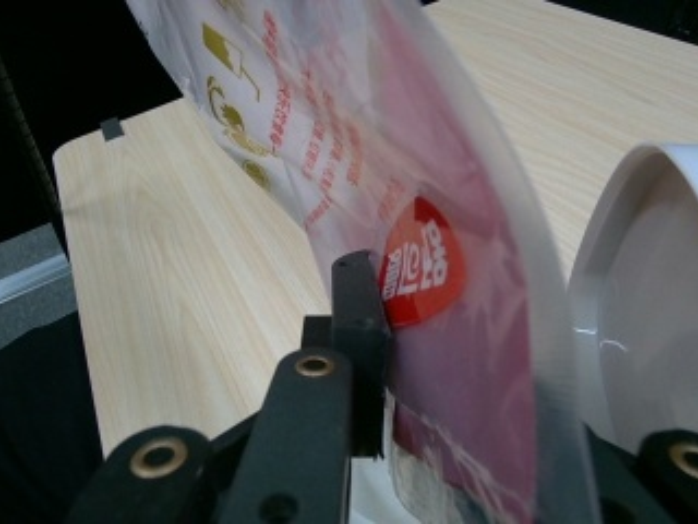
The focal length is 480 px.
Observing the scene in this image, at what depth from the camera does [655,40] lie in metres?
0.478

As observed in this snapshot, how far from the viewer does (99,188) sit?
1.431ft

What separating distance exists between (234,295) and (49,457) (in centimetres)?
18.6

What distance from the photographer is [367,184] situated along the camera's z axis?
10.3cm

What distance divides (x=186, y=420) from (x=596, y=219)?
0.756 feet

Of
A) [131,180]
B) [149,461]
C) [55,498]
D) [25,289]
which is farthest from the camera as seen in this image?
[25,289]

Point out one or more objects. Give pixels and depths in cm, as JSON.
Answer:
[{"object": "round red sticker", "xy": [419, 274], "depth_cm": 8.2}, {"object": "bag", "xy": [446, 328], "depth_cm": 7.5}]

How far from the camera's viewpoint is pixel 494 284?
6.3cm

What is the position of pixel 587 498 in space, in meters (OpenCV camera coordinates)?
(0.028, 0.028, 0.056)

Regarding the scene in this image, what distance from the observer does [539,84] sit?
45.2cm

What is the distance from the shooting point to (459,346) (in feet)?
0.234

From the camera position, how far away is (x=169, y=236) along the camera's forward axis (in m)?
0.374

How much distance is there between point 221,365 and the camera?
11.25 inches

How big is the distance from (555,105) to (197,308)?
13.76 inches

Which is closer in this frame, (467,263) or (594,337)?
(467,263)

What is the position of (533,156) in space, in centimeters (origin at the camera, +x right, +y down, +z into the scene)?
(14.7, -8.4, 38.0)

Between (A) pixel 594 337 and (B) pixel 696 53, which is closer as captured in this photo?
(A) pixel 594 337

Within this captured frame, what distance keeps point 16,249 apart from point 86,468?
4.120ft
